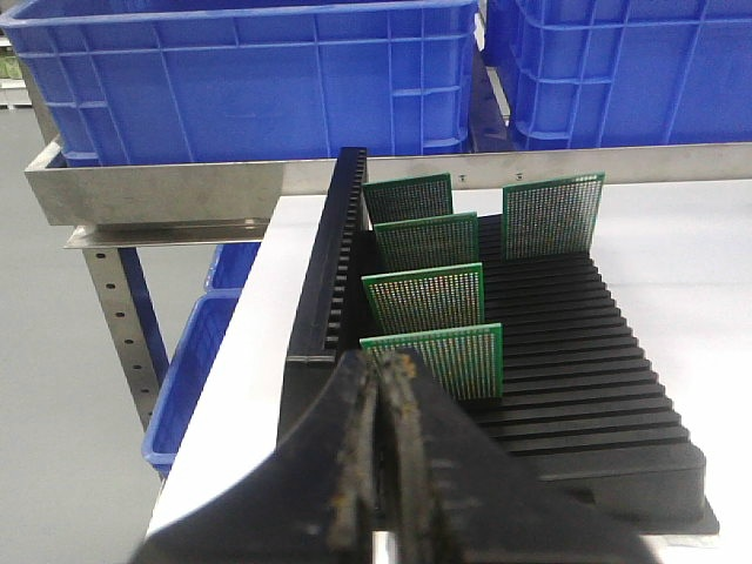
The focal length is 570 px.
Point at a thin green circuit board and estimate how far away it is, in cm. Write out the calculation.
Position in the image: (549, 216)
Edges: (502, 221), (597, 211)
Apparent span = √((597 - 502)² + (221 - 211)²) = 96 px
True span ≈ 6.2 cm
Depth = focal length · true span / apparent span = 570 · 6.2 / 96 = 36.8 cm
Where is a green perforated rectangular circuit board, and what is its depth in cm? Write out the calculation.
Position in the image: (429, 299)
Edges: (370, 306), (483, 293)
Apparent span = √((483 - 370)² + (306 - 293)²) = 114 px
True span ≈ 6.0 cm
Depth = focal length · true span / apparent span = 570 · 6.0 / 114 = 30.0 cm
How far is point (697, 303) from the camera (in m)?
0.40
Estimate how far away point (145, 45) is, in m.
0.51
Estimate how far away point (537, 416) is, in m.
0.28
